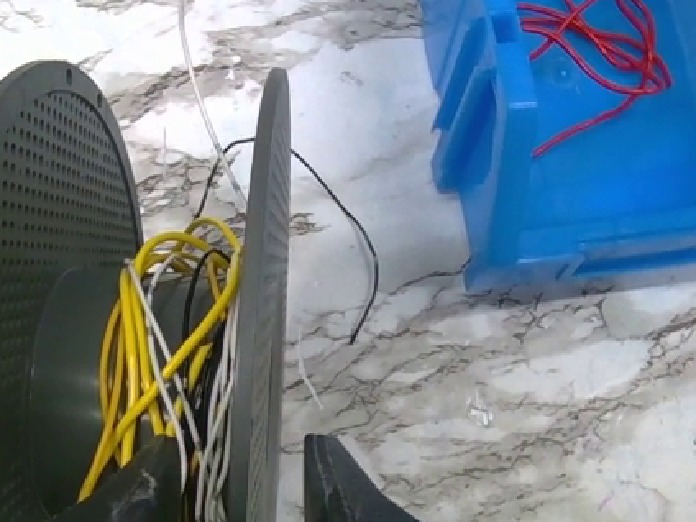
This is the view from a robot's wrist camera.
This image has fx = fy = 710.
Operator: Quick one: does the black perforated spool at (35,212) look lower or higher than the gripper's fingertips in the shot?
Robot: higher
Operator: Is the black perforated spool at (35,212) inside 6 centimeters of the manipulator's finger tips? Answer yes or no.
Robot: no
